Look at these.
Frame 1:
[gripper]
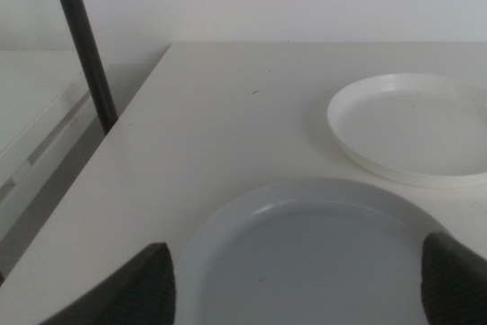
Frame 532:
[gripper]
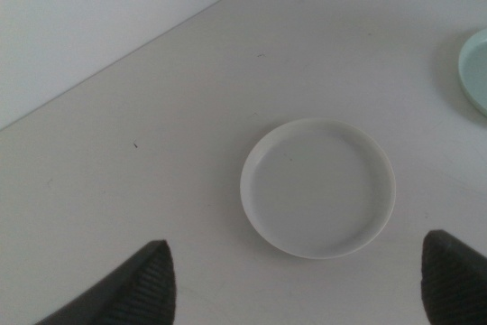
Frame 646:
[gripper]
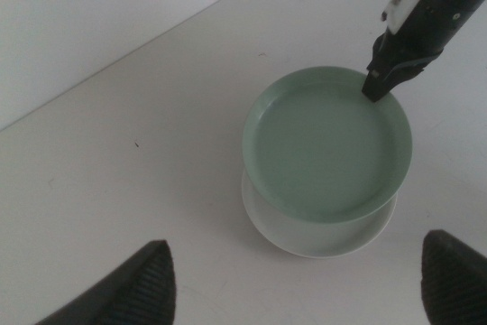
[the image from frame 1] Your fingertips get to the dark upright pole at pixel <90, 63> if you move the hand 19.8 centimeters left, 1.9 centimeters up and 31.4 centimeters forward.
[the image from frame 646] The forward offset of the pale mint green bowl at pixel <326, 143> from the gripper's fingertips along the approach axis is 33.4 centimeters.
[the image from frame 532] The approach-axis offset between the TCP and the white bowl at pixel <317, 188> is 37.1 centimeters.
